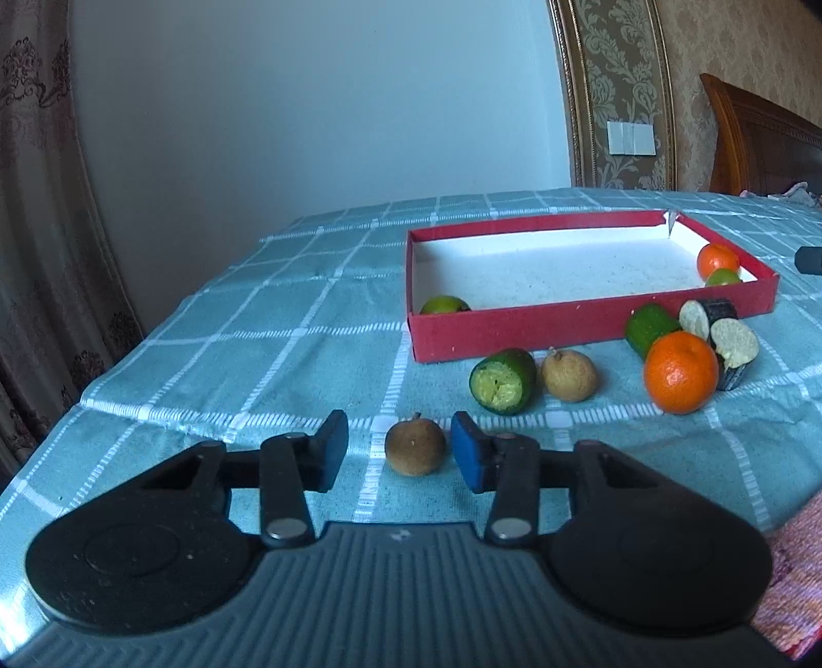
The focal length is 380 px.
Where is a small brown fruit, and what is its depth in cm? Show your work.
Position in the image: (415, 444)
Opposite edges: (387, 461), (442, 432)
Apparent size = sqrt((442 - 387)^2 + (461 - 432)^2) = 62 px
Real size: about 2.7 cm
Depth = focal length * real size / apparent size = 380 * 2.7 / 62 = 16.5 cm
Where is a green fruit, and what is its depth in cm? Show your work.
Position in the image: (503, 381)
Opposite edges: (474, 398), (536, 368)
Apparent size = sqrt((536 - 474)^2 + (398 - 368)^2) = 69 px
Real size: about 3.5 cm
Depth = focal length * real size / apparent size = 380 * 3.5 / 69 = 19.3 cm
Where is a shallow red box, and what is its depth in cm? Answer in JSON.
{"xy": [563, 279], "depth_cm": 30.6}
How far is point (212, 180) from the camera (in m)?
0.801
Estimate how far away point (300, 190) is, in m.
0.847
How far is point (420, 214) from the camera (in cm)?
57.1
